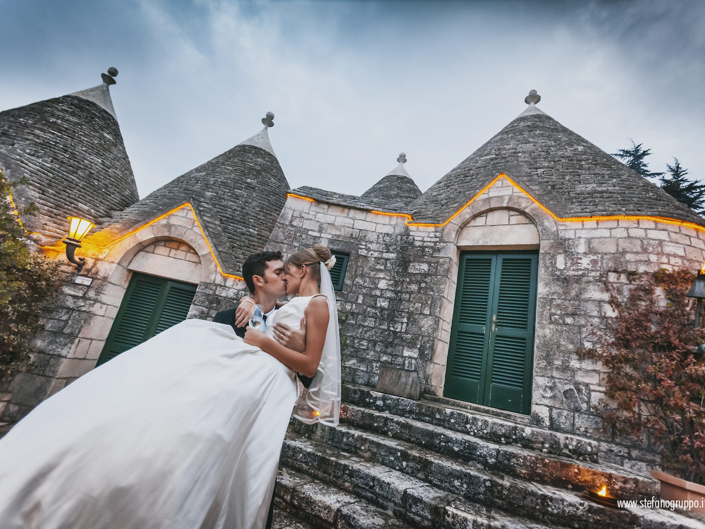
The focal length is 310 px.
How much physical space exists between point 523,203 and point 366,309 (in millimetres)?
3335

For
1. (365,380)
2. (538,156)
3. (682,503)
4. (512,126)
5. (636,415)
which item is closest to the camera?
(682,503)

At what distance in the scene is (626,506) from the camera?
2.44m

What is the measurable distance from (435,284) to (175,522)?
16.0ft

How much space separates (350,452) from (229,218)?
6.07 m

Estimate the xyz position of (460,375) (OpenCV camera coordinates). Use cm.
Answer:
(182, 186, 523)

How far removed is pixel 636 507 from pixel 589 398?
176cm

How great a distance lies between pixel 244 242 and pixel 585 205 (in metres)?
6.63

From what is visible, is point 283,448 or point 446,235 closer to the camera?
point 283,448

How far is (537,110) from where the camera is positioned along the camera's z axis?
7.76 m

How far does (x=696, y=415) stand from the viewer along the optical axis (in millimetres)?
3353

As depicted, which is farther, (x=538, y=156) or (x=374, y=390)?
(x=538, y=156)

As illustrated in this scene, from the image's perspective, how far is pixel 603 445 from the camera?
3.72m

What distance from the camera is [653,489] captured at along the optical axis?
8.60 feet

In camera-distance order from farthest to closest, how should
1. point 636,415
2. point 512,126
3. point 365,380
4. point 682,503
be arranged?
point 512,126 > point 365,380 > point 636,415 > point 682,503

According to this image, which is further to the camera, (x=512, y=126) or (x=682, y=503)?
(x=512, y=126)

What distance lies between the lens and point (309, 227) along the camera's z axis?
252 inches

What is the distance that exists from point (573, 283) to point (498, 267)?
1194mm

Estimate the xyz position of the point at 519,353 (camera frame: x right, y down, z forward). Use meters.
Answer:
(2.67, 1.41, 4.93)

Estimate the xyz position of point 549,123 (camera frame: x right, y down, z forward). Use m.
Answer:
(4.64, -3.31, 7.29)

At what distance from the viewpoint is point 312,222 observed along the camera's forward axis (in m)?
6.43

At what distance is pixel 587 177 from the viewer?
18.4 feet

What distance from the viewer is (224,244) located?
6544mm
